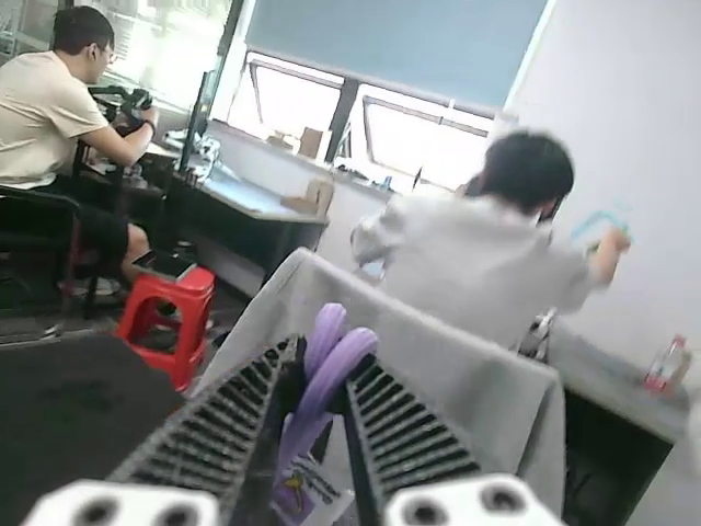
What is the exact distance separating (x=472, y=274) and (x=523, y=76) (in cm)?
162.9

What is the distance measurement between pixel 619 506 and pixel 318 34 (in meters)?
2.736

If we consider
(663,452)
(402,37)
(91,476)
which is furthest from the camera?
(402,37)

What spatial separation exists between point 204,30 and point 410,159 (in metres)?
1.605

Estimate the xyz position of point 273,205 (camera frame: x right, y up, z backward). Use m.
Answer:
(-0.381, 0.284, -2.692)

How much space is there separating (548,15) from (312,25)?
4.399ft

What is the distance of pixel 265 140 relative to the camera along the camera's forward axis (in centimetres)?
313.5

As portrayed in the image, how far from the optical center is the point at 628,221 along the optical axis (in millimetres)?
2054

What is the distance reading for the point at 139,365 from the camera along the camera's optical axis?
2.515 feet

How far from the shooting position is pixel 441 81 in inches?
99.04

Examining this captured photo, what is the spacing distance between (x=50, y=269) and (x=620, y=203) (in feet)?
8.305

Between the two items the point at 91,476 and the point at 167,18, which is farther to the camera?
the point at 167,18

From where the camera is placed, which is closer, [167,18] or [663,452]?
[663,452]

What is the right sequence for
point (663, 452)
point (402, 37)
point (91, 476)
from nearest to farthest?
1. point (91, 476)
2. point (663, 452)
3. point (402, 37)

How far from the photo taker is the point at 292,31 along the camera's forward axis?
301.2 centimetres

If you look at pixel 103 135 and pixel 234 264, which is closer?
pixel 103 135

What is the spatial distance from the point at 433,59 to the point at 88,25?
1583mm

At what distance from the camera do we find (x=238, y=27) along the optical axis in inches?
126.46

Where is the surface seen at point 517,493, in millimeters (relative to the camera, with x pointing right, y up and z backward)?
(26, -36, -75)

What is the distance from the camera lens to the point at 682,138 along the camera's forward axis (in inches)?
77.27

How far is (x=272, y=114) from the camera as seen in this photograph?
10.447ft

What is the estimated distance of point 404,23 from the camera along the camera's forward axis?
2.622 m

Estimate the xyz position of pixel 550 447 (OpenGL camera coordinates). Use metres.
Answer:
(0.306, -0.281, -0.734)
